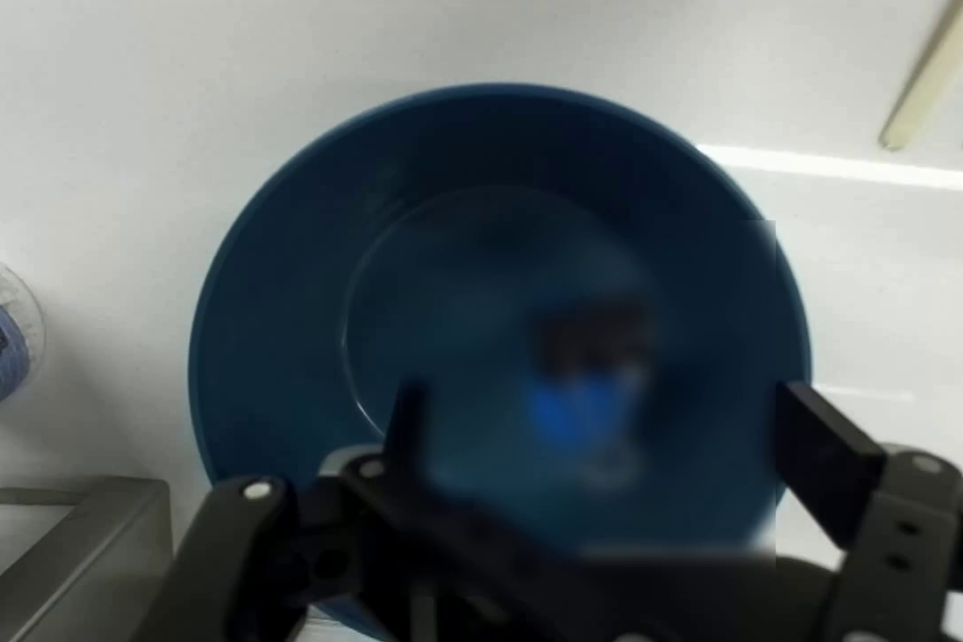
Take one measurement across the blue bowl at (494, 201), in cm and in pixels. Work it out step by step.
Physical span ~ 16.2 cm
Edge pixels: (218, 252), (809, 366)
Span in pixels = sqrt((809 - 218)**2 + (366 - 252)**2) = 602 px
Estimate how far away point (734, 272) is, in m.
0.187
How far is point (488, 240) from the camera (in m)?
0.234
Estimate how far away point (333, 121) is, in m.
0.226
